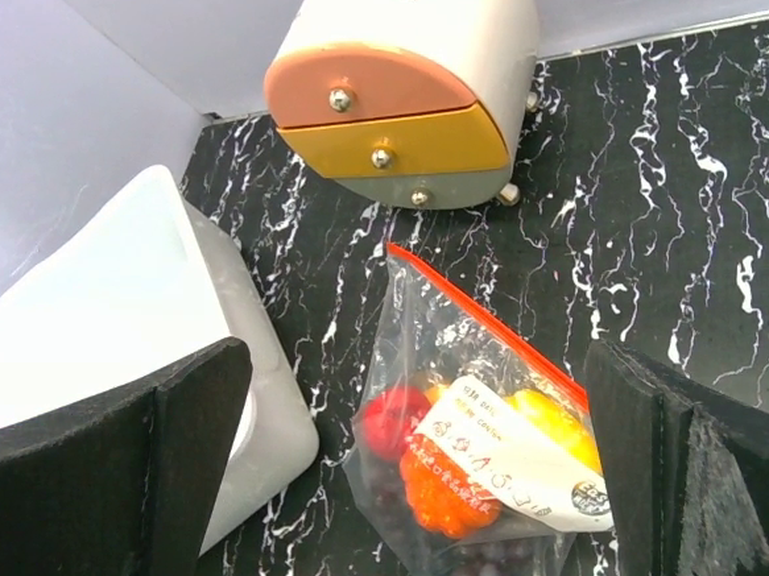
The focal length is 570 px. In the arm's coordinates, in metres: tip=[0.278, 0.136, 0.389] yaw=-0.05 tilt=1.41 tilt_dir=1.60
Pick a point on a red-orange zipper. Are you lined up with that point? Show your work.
Red-orange zipper: pixel (445, 285)
Spot straight below the gripper: (643, 513)
Error right in the image ≈ -0.090 m
Error up in the image ≈ 0.145 m
Image right, in the arm's axes = (cos(yaw), sin(yaw)) = (cos(-0.05), sin(-0.05)) = (0.999, -0.050)
Image up, in the arm's axes = (-sin(yaw), cos(yaw)) = (0.050, 0.999)
Move = error right × image right + error up × image up = -0.090 × (0.999, -0.050) + 0.145 × (0.050, 0.999) = (-0.083, 0.149) m
New position = tip + move = (0.278, 0.136) + (-0.083, 0.149) = (0.195, 0.285) m
Distance to move = √((-0.083)² + 0.149²) = 0.171 m
Lined up (within 0.02 m)? 0.171 ≥ 0.02, so no
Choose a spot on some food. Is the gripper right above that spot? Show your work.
Food: pixel (538, 409)
Spot straight below the gripper: (643, 513)
Error right in the image ≈ -0.036 m
Error up in the image ≈ 0.050 m
Image right, in the arm's axes = (cos(yaw), sin(yaw)) = (cos(-0.05), sin(-0.05)) = (0.999, -0.050)
Image up, in the arm's axes = (-sin(yaw), cos(yaw)) = (0.050, 0.999)
Move = error right × image right + error up × image up = -0.036 × (0.999, -0.050) + 0.050 × (0.050, 0.999) = (-0.033, 0.052) m
New position = tip + move = (0.278, 0.136) + (-0.033, 0.052) = (0.245, 0.188) m
Distance to move = √((-0.033)² + 0.052²) = 0.062 m
Lined up (within 0.02 m)? 0.062 ≥ 0.02, so no
